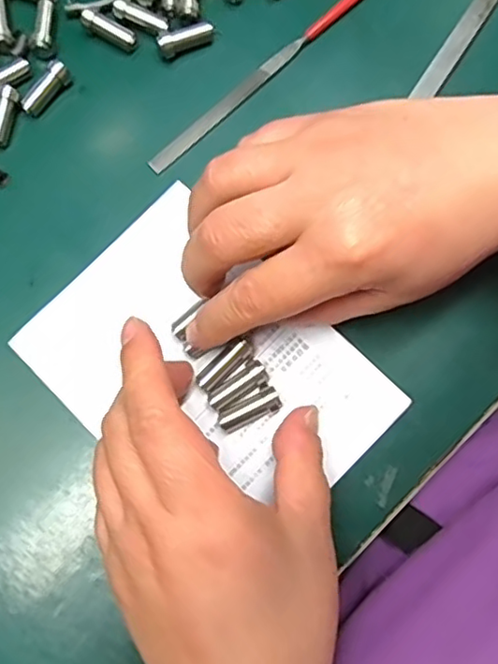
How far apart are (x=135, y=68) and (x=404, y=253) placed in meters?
0.175

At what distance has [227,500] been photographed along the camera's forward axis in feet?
0.649

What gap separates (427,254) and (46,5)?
0.721 ft

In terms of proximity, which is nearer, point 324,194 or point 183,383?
point 324,194

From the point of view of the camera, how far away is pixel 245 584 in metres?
0.192

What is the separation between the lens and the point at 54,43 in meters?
0.296

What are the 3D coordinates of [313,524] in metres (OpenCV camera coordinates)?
(0.023, 0.068, 0.220)

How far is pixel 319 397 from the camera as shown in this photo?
0.264 metres

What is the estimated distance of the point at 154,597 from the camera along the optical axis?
200mm

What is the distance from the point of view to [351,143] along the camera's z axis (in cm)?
20.6

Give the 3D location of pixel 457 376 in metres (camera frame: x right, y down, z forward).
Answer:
(0.089, 0.019, 0.266)

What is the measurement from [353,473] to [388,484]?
15mm

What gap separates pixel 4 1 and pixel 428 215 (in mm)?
232

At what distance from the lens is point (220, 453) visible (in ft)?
0.844

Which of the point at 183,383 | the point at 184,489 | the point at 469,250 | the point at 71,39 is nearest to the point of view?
the point at 184,489

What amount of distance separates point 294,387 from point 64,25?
8.11 inches

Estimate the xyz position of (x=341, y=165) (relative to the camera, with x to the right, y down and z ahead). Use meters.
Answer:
(0.030, -0.054, 0.201)

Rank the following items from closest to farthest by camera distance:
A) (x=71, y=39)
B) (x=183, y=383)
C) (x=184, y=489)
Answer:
(x=184, y=489) → (x=183, y=383) → (x=71, y=39)

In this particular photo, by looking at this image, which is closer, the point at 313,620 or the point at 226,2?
the point at 313,620

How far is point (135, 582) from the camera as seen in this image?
8.04 inches

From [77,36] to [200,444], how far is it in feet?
0.705

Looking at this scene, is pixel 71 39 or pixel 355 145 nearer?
pixel 355 145

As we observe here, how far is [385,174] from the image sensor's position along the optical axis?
0.203 meters
